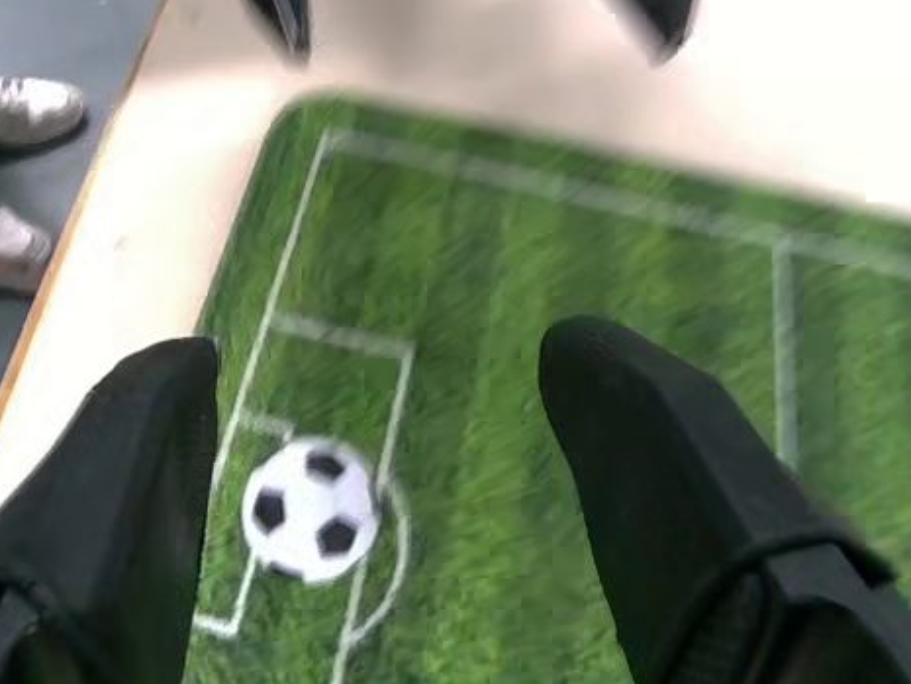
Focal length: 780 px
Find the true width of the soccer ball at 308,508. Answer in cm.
Approx. 2.4 cm.
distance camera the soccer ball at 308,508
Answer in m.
Approx. 0.139 m.
